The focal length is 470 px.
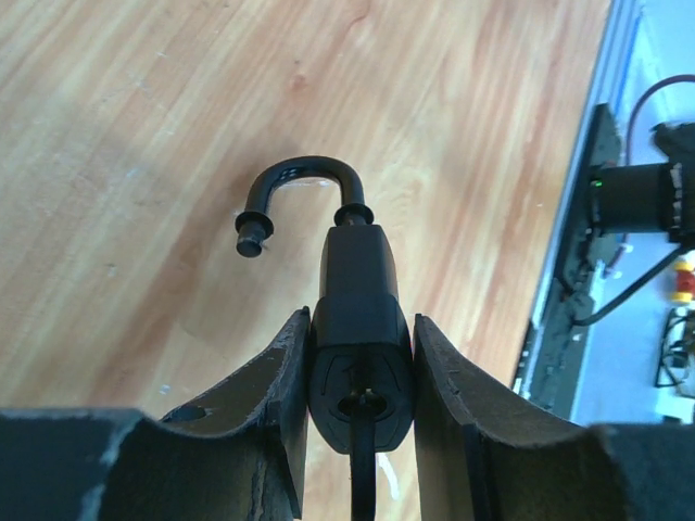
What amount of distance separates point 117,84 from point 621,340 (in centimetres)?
57.6

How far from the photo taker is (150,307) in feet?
0.531

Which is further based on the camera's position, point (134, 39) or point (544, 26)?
point (544, 26)

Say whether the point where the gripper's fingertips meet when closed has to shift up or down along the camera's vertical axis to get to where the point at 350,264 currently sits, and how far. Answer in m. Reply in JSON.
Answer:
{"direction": "up", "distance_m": 0.018}

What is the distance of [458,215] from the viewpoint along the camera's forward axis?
0.956 ft

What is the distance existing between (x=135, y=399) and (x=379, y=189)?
0.145 m

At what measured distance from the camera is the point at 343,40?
220mm

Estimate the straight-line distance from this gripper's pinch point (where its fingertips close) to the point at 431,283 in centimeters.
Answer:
13.2

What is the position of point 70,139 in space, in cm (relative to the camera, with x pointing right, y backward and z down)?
(-8.3, -14.4, -3.6)

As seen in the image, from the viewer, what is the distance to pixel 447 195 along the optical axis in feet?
0.924

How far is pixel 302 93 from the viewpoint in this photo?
0.204 meters

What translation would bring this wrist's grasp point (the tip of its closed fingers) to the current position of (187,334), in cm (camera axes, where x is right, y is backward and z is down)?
(-6.3, -2.2, 0.8)

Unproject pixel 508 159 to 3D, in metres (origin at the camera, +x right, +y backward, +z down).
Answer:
(0.117, -0.335, -0.074)

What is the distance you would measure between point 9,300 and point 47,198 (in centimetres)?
3.1

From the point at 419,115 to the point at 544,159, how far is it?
168 millimetres

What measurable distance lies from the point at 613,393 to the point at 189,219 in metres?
0.533

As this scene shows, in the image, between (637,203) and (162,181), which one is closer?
(162,181)

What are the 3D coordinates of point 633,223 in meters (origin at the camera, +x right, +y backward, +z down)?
(0.256, -0.406, -0.034)

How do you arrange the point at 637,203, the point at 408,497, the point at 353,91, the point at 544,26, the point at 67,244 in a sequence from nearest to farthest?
the point at 67,244 < the point at 353,91 < the point at 408,497 < the point at 544,26 < the point at 637,203

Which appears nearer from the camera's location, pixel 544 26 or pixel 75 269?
pixel 75 269

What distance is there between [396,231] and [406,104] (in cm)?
6.9

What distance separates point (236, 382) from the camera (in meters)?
0.090

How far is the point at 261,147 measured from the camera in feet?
0.625

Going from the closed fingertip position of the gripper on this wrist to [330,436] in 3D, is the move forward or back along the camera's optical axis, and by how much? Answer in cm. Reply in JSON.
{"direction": "back", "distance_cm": 2.7}

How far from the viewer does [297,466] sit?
107mm

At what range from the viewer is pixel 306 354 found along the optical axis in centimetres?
11.8

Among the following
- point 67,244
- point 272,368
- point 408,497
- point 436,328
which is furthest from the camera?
point 408,497
